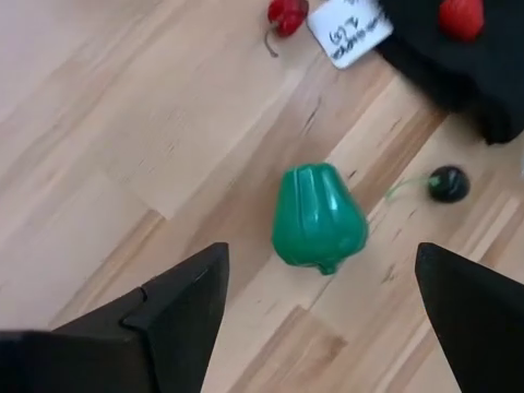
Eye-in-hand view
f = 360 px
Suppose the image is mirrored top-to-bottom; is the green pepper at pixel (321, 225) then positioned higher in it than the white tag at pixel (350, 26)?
yes
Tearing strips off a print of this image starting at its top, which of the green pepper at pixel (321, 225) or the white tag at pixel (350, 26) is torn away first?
the white tag
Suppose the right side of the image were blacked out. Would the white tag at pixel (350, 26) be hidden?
yes
